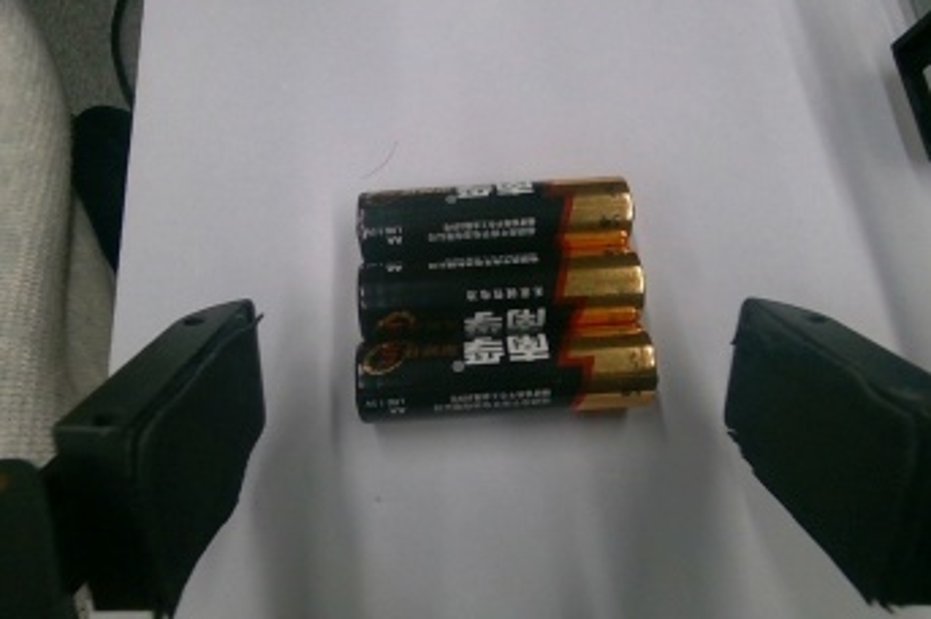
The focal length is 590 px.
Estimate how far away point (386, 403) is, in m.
0.097
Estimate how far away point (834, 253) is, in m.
0.115
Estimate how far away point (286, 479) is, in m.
0.104
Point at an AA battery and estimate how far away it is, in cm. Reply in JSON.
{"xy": [522, 291], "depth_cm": 9.9}
